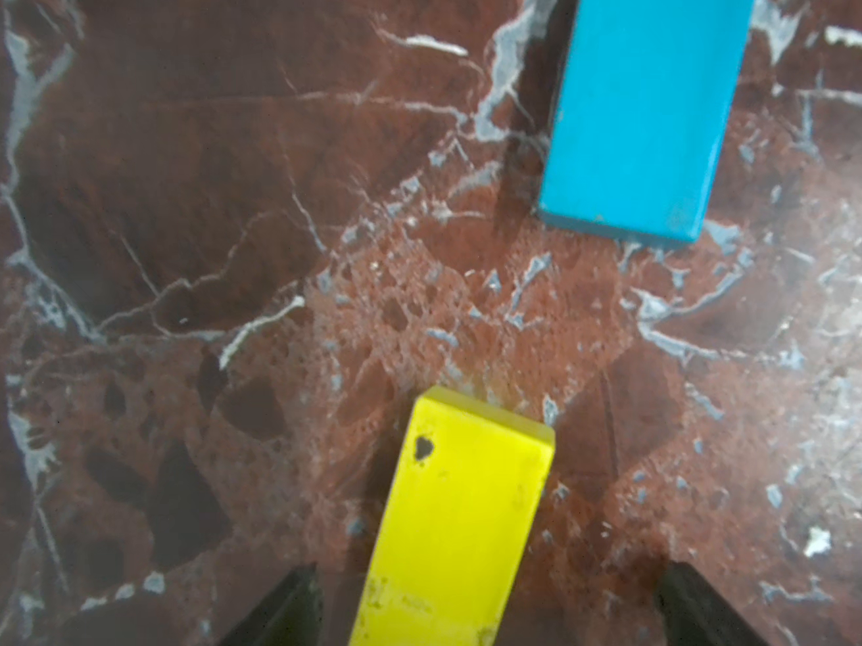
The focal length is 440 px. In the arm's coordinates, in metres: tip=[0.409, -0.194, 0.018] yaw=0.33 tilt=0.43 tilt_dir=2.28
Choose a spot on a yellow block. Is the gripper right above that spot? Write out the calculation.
Yellow block: at (442, 558)
Going straight down, the gripper lands at: (491, 585)
Error right in the image ~ -0.009 m
Error up in the image ~ 0.008 m
Image right, in the arm's axes = (cos(yaw), sin(yaw)) = (cos(0.33), sin(0.33)) = (0.946, 0.324)
Image up, in the arm's axes = (-sin(yaw), cos(yaw)) = (-0.324, 0.946)
Move = error right * image right + error up * image up = -0.009 * (0.946, 0.324) + 0.008 * (-0.324, 0.946) = (-0.011, 0.005) m
Goal = tip + move = (0.409, -0.194) + (-0.011, 0.005) = (0.398, -0.189) m
Distance to move = sqrt((-0.011)**2 + 0.005**2) = 0.012 m
Lined up (within 0.02 m)? 0.012 < 0.02, so yes
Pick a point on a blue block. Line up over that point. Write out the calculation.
Blue block: at (649, 81)
Going straight down, the gripper lands at: (491, 585)
Error right in the image ~ 0.030 m
Error up in the image ~ 0.092 m
Image right, in the arm's axes = (cos(yaw), sin(yaw)) = (cos(0.33), sin(0.33)) = (0.946, 0.324)
Image up, in the arm's axes = (-sin(yaw), cos(yaw)) = (-0.324, 0.946)
Move = error right * image right + error up * image up = 0.030 * (0.946, 0.324) + 0.092 * (-0.324, 0.946) = (-0.001, 0.097) m
Goal = tip + move = (0.409, -0.194) + (-0.001, 0.097) = (0.408, -0.097) m
Distance to move = sqrt((-0.001)**2 + 0.097**2) = 0.097 m
Lined up already (within 0.02 m)? 0.097 >= 0.02, so no
